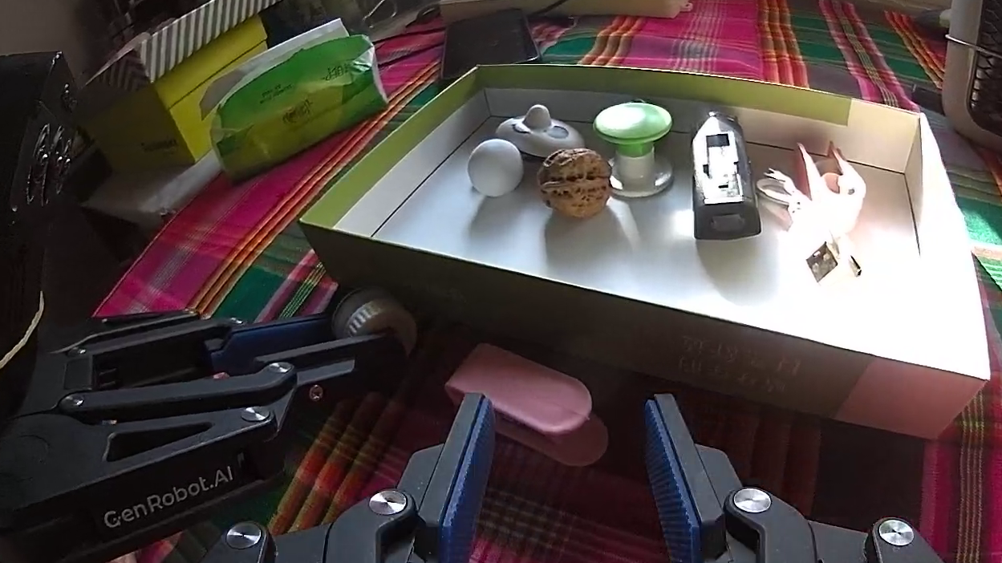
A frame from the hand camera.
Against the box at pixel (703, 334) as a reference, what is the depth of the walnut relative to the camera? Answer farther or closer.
farther

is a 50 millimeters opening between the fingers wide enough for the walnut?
yes

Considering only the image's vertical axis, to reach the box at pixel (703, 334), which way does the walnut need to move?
down

